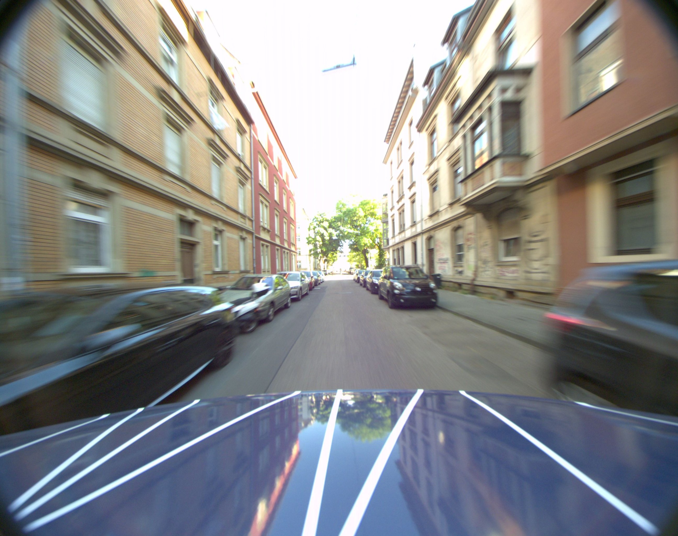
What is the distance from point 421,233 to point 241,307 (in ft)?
47.8

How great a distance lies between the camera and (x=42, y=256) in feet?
15.6

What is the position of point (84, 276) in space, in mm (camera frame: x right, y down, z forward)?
(-6164, 141, 5739)

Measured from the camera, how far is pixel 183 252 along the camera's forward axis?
9390 millimetres

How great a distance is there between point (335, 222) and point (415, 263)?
41904 millimetres

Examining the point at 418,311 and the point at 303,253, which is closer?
the point at 418,311

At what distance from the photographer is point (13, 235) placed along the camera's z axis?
13.8 ft

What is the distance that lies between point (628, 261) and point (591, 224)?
1106 millimetres

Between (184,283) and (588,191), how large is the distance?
42.3 feet

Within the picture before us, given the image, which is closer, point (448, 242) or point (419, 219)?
point (448, 242)

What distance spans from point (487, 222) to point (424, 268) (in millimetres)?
8267

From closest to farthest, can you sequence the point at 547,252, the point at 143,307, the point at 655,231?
the point at 143,307
the point at 655,231
the point at 547,252

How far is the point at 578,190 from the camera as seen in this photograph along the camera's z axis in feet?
19.9

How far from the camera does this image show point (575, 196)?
6115 mm

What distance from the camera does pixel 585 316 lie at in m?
1.89

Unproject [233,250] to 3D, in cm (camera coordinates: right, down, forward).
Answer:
(-597, -115, 1335)

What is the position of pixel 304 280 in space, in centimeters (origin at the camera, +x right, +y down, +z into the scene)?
(-198, 56, 1302)

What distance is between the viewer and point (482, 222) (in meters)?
10.0

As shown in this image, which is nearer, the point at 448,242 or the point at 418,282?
the point at 418,282

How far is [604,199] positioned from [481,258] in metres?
4.83

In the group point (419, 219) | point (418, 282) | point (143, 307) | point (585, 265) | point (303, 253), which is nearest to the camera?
point (143, 307)

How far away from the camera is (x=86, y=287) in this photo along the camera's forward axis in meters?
5.51

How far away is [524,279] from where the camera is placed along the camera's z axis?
777cm
